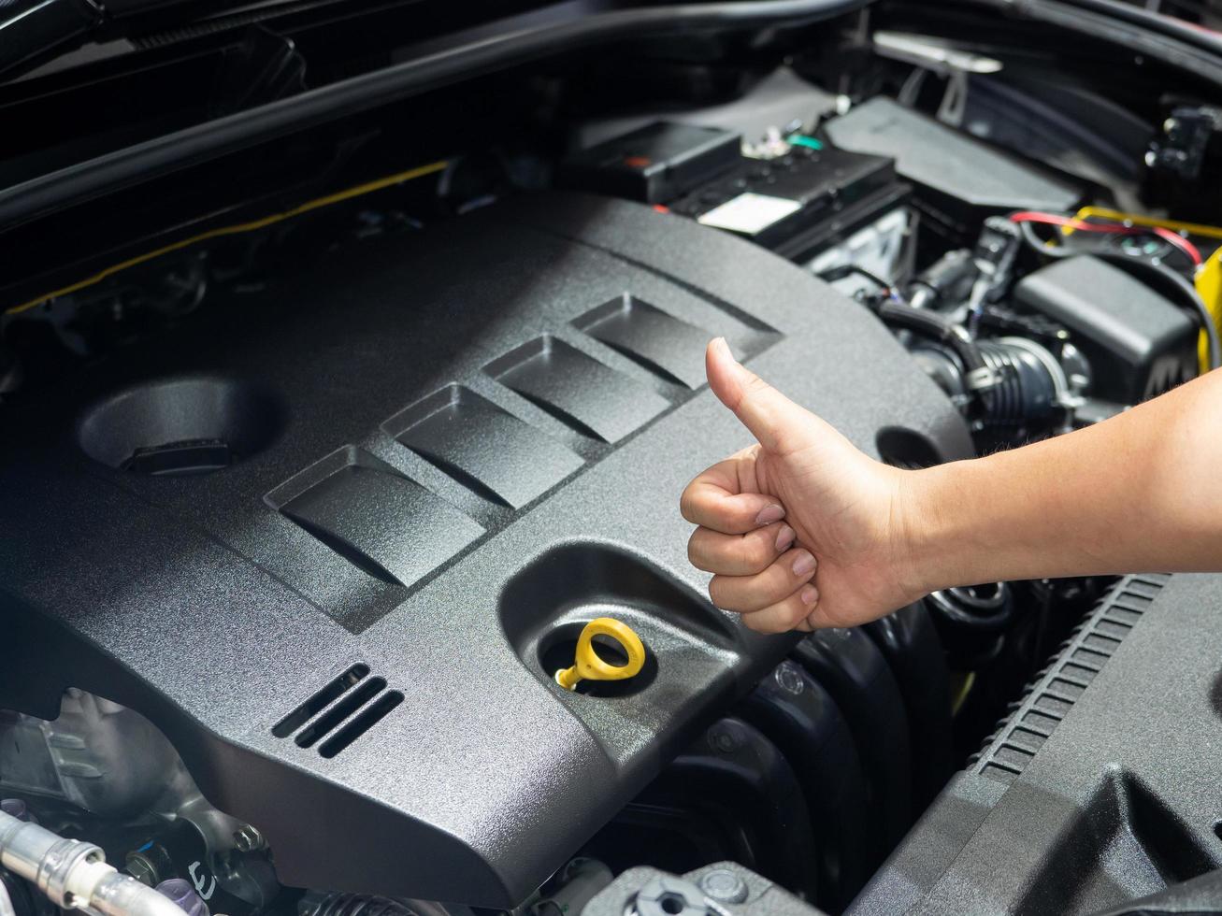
Depth estimate for the black plastic cover at (950, 166), please. (in meters)

Roughly 1.56 meters from the viewpoint.

